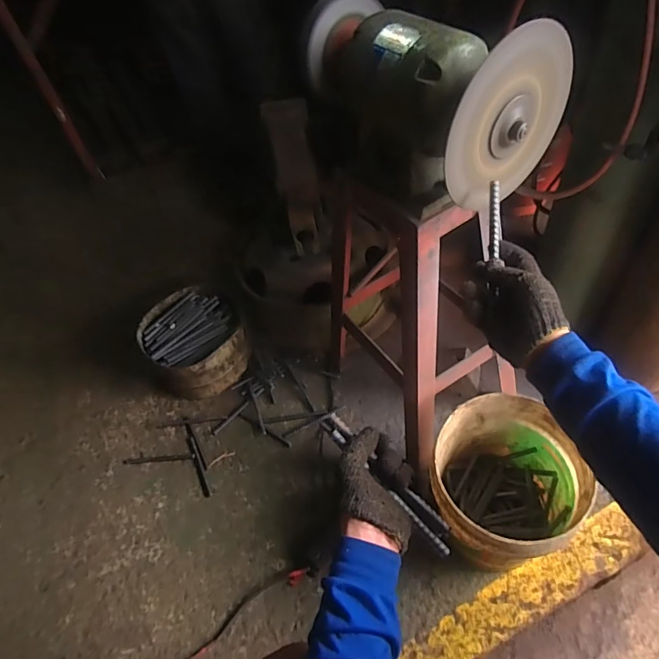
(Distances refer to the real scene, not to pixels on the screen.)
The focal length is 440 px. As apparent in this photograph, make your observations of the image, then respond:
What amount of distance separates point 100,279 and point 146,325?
488mm

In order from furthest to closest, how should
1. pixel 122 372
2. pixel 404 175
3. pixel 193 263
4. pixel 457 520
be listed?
pixel 193 263
pixel 122 372
pixel 457 520
pixel 404 175

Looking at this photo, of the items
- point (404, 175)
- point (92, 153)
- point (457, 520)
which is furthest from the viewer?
point (92, 153)

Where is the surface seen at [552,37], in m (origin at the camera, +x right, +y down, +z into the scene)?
(0.267, -0.348, 0.511)

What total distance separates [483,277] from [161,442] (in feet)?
3.433

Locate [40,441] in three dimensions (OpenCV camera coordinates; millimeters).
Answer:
(-812, 320, 1340)

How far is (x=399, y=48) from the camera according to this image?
59.2 centimetres

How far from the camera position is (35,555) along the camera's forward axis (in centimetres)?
112.9

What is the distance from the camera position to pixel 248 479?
1.178 metres

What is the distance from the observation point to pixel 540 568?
942 millimetres

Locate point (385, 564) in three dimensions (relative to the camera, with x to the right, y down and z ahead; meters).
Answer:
(0.056, 0.231, 0.428)

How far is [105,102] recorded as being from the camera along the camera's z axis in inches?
93.57

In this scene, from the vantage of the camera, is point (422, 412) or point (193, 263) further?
point (193, 263)

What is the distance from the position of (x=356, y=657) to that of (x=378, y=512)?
0.121m

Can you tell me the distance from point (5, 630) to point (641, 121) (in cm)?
168.0

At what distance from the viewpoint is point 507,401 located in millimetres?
883

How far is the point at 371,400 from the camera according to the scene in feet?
4.186

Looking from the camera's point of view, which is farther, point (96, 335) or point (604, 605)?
point (96, 335)

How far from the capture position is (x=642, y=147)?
2.555ft

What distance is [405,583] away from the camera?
0.968m

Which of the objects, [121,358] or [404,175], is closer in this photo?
[404,175]

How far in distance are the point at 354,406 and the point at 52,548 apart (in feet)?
2.658

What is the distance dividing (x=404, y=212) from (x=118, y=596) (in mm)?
1039
